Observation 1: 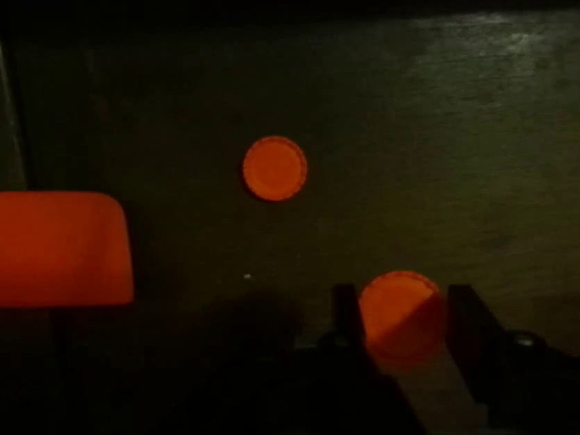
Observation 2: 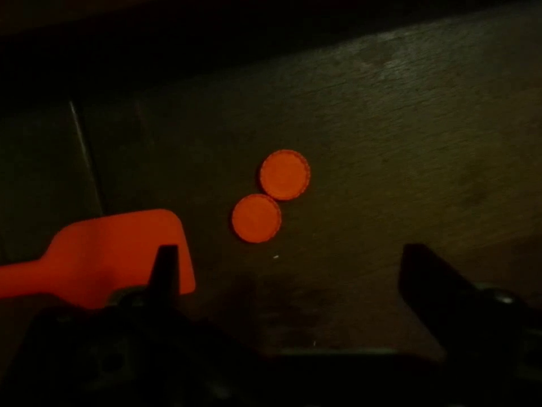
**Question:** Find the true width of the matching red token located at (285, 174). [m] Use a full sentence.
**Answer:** To grasp the matching red token located at (285, 174), the gripper must open about 0.032 m.

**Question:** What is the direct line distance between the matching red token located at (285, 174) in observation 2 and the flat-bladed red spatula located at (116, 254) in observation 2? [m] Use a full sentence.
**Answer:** distance from the matching red token located at (285, 174) in observation 2 to the flat-bladed red spatula located at (116, 254) in observation 2 is roughly 0.119 m

